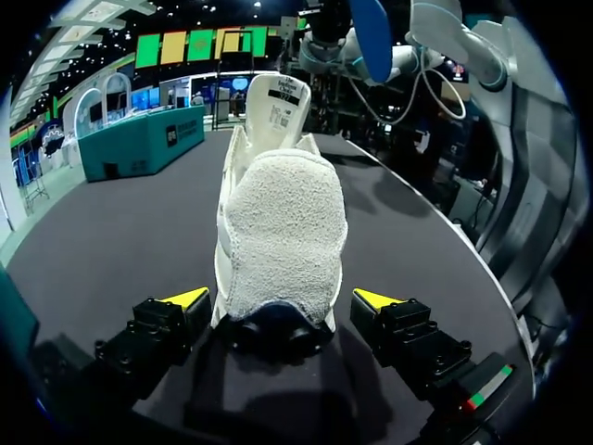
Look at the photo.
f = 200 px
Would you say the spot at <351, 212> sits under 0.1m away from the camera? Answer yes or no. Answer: No
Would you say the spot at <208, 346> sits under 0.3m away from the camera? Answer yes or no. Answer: Yes
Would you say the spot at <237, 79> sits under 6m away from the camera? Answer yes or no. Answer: Yes
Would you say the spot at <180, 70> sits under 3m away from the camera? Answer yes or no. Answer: No
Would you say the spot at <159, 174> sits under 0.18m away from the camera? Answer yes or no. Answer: No
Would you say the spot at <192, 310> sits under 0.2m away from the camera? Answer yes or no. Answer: Yes
